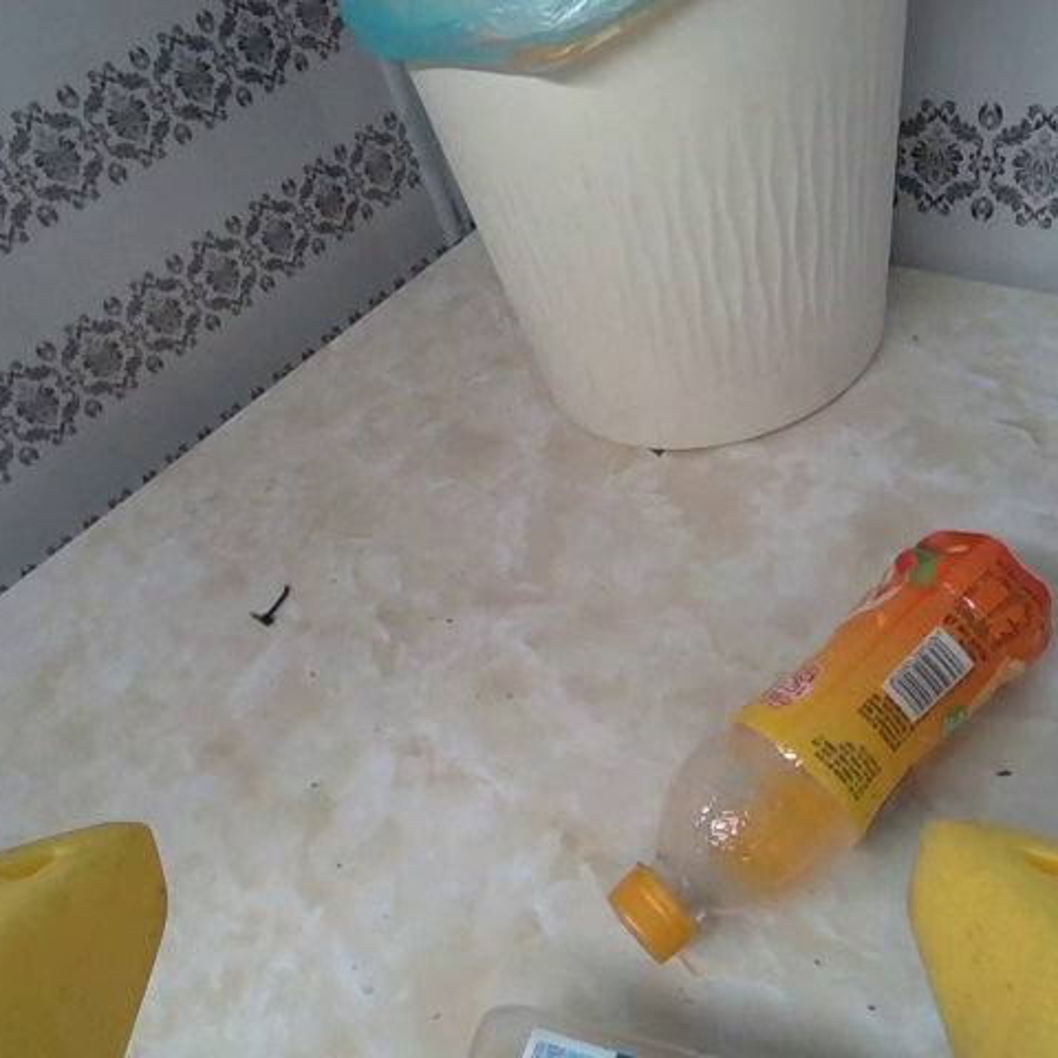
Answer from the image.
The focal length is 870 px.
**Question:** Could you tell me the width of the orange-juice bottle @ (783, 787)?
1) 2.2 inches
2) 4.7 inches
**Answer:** 1

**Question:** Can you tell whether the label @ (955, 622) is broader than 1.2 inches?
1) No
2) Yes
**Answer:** 2

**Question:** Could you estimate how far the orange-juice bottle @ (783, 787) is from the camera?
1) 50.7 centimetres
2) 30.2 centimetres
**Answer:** 2

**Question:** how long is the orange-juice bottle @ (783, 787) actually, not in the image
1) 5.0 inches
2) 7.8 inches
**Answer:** 2

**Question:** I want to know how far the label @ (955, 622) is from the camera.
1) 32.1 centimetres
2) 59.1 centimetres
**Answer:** 1

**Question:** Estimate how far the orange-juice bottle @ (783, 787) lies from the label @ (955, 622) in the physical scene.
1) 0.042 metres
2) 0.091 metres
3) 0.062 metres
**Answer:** 2

